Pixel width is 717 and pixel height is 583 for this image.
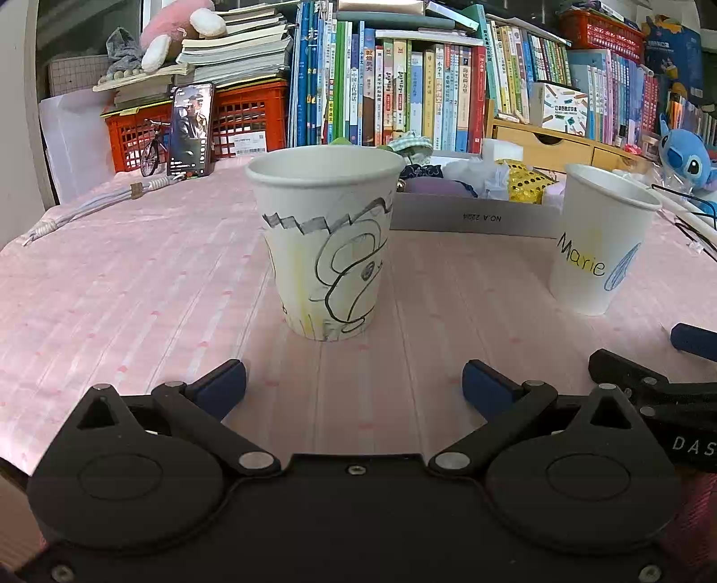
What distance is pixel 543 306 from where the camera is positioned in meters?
0.201

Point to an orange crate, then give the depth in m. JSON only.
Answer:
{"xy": [247, 117], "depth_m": 0.508}

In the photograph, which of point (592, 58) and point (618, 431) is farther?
point (592, 58)

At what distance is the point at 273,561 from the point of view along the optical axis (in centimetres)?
3.5

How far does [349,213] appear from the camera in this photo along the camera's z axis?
0.135 m

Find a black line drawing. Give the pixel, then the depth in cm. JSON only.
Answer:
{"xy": [330, 242], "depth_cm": 14.0}

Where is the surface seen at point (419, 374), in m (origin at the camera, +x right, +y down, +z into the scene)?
(0.031, 0.045, 0.157)

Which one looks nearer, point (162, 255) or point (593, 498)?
point (593, 498)

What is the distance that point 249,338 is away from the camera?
175mm

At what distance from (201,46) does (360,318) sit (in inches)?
21.67

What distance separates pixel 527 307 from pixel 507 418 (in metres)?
0.148

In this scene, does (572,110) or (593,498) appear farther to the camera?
(572,110)

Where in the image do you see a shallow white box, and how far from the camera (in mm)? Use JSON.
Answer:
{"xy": [475, 220], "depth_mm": 281}

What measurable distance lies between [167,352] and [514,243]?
0.920ft

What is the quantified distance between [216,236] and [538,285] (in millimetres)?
269

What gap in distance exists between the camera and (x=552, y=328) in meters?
0.182

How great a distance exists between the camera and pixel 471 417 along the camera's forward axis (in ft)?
0.443

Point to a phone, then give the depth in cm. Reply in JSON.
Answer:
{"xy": [191, 130], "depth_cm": 45.4}

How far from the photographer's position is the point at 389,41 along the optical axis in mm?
486

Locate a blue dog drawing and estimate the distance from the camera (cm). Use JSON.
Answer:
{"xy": [622, 267], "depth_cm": 16.7}

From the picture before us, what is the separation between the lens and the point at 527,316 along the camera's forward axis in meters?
0.193

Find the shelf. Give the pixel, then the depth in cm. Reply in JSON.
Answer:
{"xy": [403, 90], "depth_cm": 53.9}

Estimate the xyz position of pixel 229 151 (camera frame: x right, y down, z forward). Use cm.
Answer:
(-22.7, -23.5, 53.8)
